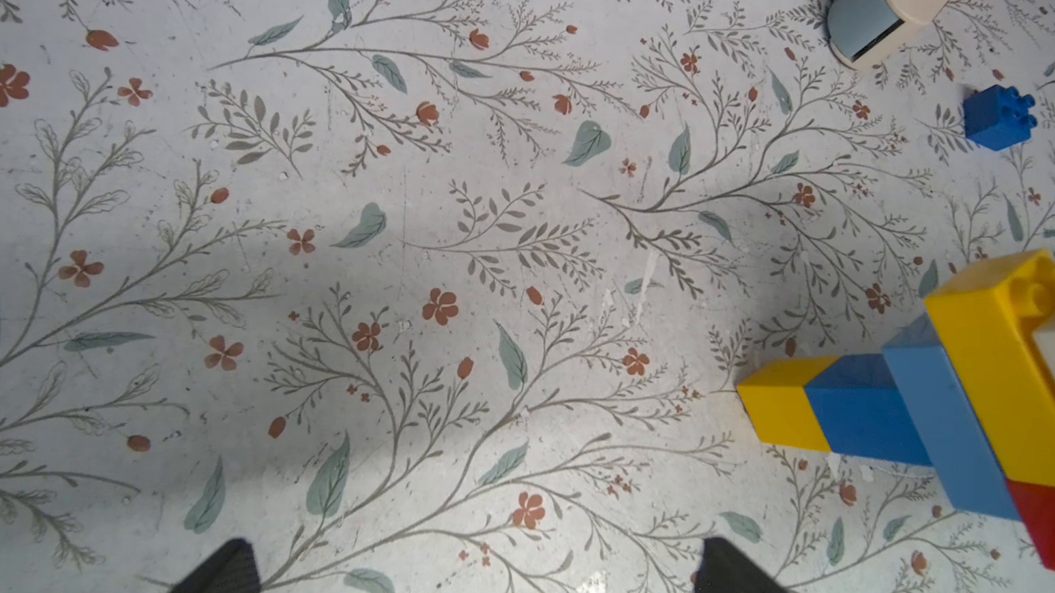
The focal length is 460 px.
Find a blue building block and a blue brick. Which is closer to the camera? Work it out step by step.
Blue building block: at (931, 388), depth ≈ 16.3 cm
Blue brick: at (999, 120), depth ≈ 32.5 cm
Comparison: 16.3 < 32.5
Answer: blue building block
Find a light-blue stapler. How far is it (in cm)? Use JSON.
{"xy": [890, 1], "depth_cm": 28.5}
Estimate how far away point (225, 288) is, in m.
0.195
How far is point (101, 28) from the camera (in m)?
0.202
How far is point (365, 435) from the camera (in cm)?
19.7
